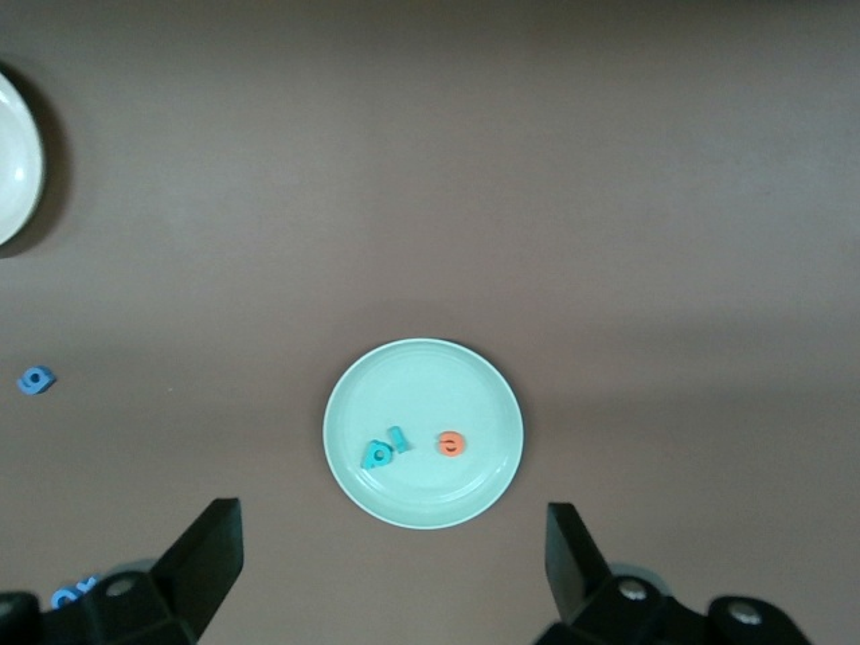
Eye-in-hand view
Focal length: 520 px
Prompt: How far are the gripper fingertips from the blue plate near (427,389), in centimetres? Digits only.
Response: 36.6

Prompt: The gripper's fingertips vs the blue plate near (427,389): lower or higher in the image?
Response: lower

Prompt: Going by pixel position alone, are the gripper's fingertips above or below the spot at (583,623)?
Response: above

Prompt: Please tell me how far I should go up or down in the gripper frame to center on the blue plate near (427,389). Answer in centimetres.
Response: down by 4.8

